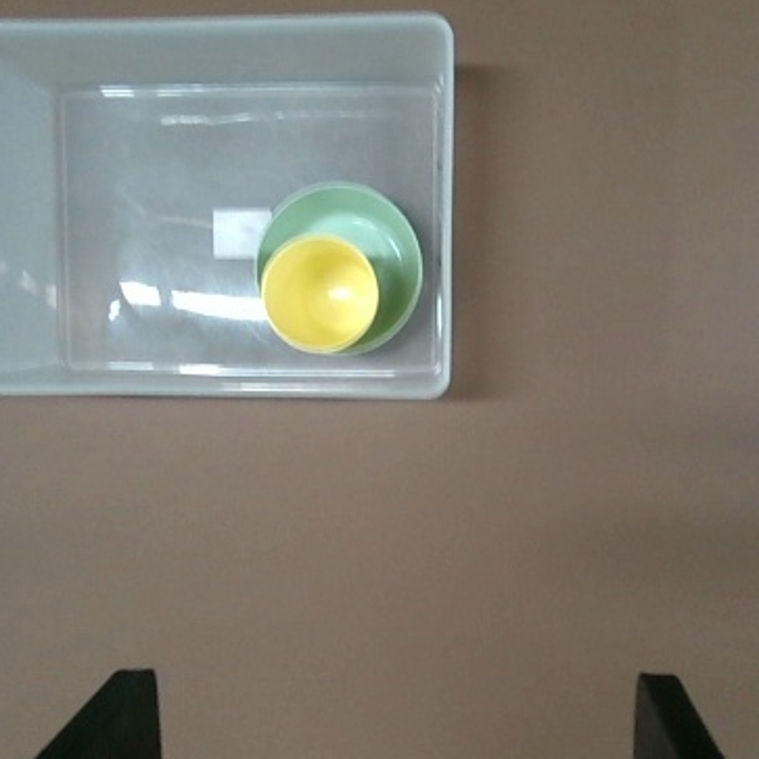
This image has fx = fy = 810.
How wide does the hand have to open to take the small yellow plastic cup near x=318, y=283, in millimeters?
77 mm

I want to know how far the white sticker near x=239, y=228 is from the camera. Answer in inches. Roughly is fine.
24 in

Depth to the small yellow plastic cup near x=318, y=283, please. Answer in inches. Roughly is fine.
21 in

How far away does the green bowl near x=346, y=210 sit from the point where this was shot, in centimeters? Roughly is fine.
58 cm

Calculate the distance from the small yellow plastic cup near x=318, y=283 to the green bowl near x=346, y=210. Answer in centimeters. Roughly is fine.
7 cm

